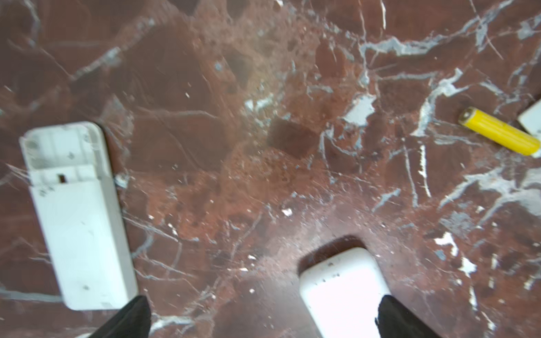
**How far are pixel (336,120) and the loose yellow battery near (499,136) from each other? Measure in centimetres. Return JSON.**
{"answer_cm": 9.3}

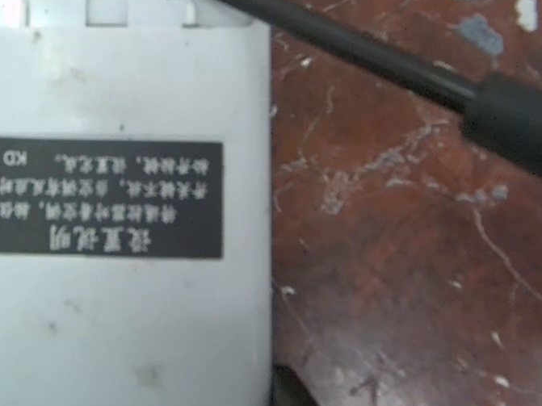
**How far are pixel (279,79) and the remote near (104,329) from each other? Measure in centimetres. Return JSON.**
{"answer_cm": 5.3}

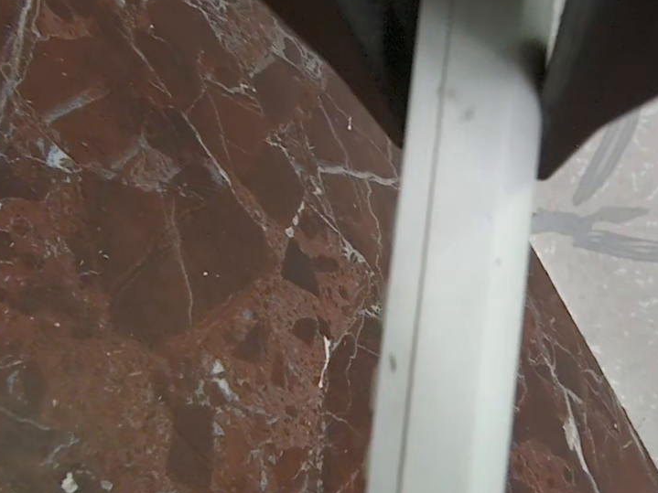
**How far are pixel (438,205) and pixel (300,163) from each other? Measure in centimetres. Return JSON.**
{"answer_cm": 31.4}

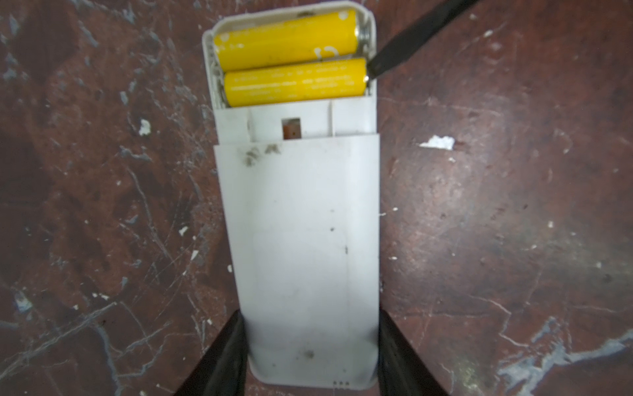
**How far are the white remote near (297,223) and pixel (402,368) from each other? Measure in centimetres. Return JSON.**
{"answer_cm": 5.2}

